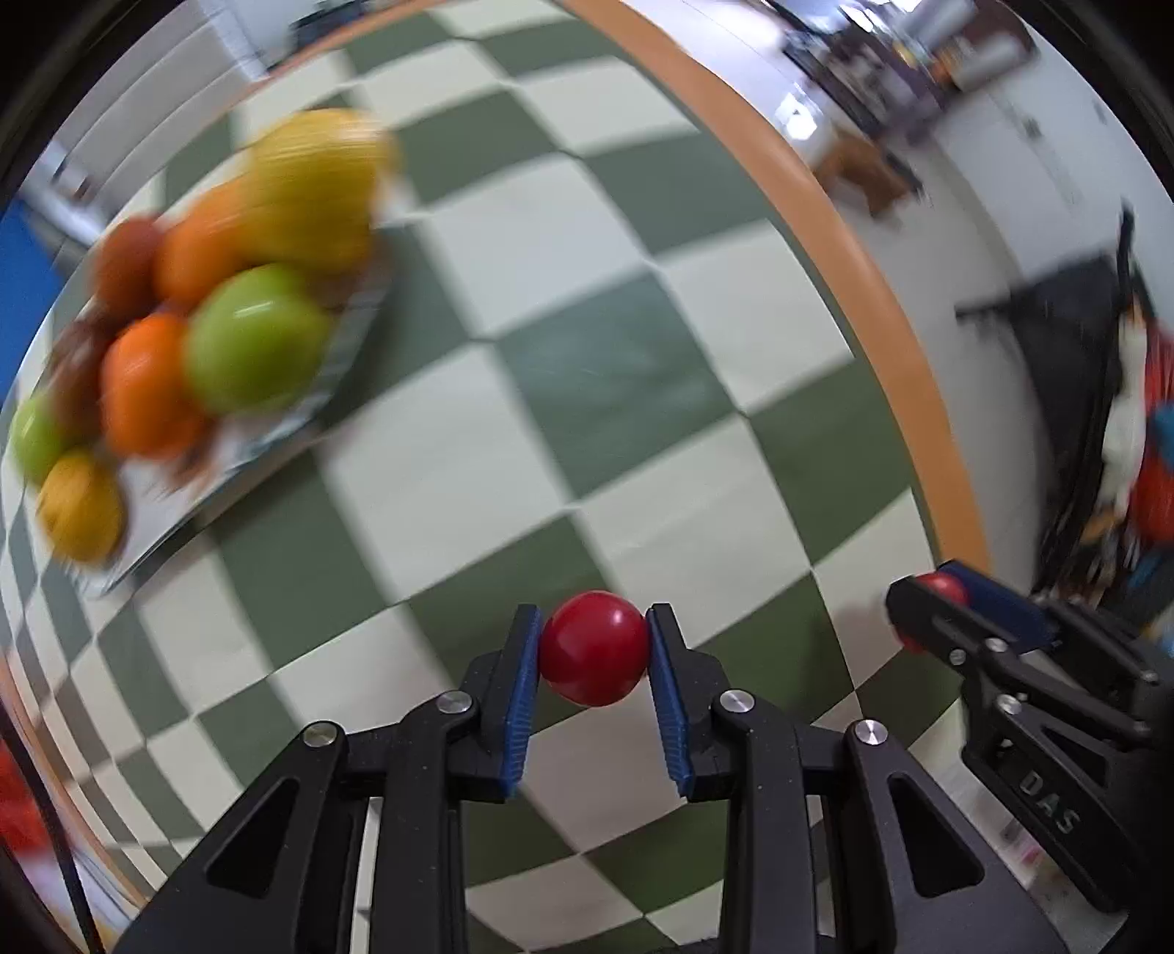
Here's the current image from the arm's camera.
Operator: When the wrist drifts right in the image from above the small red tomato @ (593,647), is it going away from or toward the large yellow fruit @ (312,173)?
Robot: away from
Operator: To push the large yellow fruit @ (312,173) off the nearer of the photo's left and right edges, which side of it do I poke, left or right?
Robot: right
